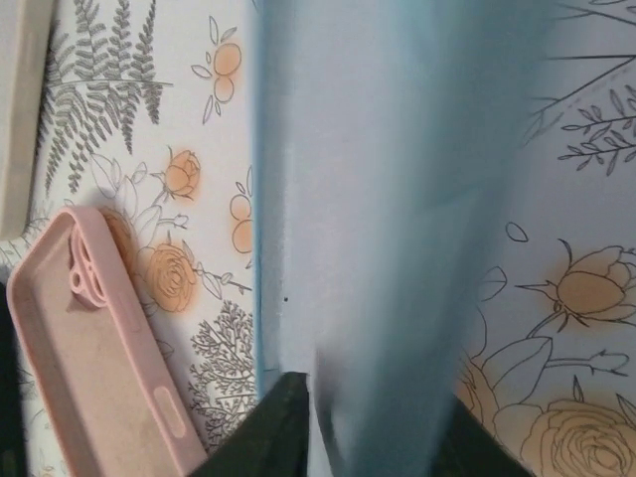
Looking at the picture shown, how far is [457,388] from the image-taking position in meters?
0.109

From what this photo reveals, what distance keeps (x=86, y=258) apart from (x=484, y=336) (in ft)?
0.552

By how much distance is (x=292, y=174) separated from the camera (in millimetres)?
137

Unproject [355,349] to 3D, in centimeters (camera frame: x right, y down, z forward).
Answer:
(1.1, 3.2, 12.4)

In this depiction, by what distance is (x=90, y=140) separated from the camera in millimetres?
195

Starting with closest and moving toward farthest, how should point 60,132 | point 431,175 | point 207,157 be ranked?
point 431,175 < point 207,157 < point 60,132

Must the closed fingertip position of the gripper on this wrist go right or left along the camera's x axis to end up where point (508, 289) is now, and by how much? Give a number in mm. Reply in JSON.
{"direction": "right", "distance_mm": 37}

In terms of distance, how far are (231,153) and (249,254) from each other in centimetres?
3.6

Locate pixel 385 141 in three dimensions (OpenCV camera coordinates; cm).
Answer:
(1.9, -2.7, 11.8)

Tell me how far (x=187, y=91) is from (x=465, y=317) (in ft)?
0.413

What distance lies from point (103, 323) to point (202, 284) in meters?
0.060

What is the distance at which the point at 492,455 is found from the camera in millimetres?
56

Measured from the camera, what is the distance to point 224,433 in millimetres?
155

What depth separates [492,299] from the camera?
0.104 meters

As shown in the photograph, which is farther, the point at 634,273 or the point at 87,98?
the point at 87,98

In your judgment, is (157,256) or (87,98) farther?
(87,98)

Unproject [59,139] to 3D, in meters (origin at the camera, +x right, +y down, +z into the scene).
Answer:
(-0.121, -0.046, 0.209)

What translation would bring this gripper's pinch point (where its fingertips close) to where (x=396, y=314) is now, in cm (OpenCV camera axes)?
(1.2, -1.4, 2.2)

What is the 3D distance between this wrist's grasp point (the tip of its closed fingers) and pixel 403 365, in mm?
27

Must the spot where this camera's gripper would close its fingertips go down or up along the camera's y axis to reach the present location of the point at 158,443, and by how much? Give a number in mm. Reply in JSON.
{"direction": "down", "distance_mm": 46}

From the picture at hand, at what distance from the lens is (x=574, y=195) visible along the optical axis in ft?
0.306

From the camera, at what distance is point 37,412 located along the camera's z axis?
0.747ft

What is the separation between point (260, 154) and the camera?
0.143 metres

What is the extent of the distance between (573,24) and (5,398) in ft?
0.971

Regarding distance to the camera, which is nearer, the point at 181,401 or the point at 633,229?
the point at 633,229

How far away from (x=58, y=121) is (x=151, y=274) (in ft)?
0.312

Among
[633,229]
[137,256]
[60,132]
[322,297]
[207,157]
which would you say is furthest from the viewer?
[60,132]
